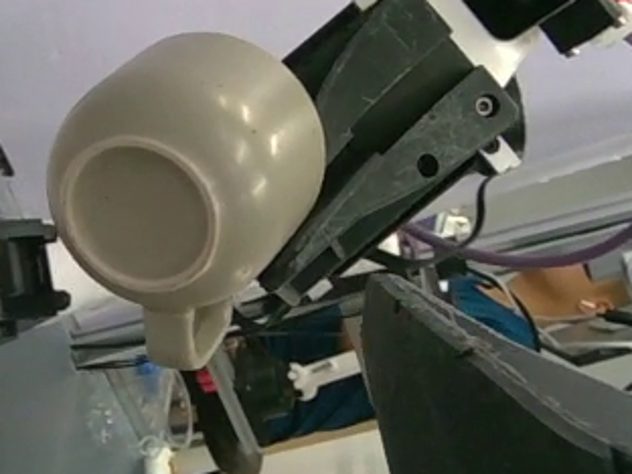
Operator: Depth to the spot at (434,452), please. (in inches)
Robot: 4.7 inches.
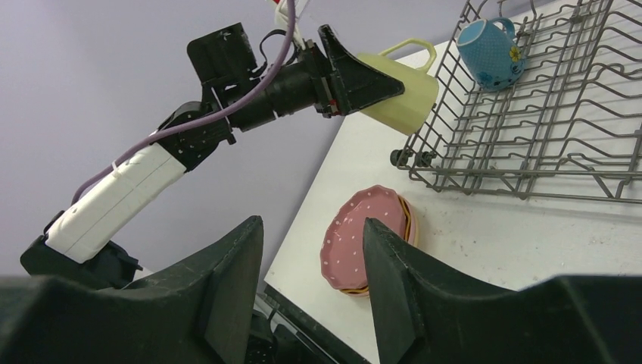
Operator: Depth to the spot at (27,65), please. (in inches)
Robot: 24.6 inches.
